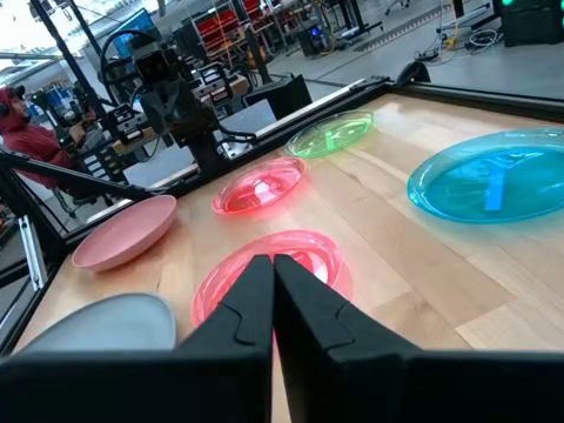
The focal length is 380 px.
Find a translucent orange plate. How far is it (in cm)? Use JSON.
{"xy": [268, 181], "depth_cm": 60.3}
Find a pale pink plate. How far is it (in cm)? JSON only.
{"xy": [135, 228], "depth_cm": 70.0}
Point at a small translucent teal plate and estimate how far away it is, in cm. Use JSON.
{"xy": [509, 175], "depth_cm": 35.4}
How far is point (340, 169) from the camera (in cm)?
53.6
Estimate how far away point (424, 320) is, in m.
0.271
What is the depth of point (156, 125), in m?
0.571
